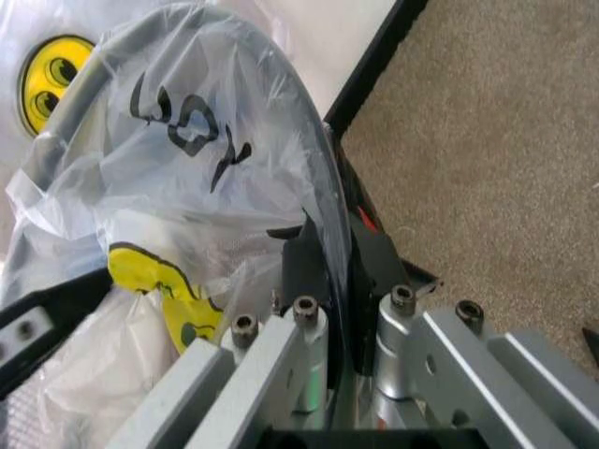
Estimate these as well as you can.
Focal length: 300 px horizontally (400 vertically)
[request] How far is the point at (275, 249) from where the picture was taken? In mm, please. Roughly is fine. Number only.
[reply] 137
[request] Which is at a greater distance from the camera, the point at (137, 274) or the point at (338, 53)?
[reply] point at (338, 53)
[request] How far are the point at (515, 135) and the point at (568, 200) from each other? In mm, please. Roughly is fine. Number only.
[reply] 79
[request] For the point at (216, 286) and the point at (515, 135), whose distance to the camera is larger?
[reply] point at (515, 135)
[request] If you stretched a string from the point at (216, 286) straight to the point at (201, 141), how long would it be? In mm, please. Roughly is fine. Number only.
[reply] 53
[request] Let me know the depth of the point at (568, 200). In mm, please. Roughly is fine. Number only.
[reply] 323
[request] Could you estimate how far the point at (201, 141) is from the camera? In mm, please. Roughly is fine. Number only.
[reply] 146
